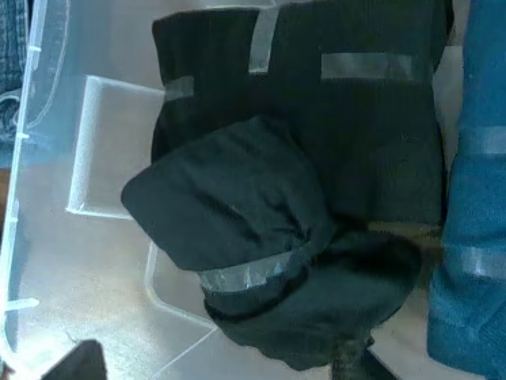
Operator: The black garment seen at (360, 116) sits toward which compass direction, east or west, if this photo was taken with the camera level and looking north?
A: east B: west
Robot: A: east
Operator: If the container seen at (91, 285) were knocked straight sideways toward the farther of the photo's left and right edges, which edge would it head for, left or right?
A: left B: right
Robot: B: right
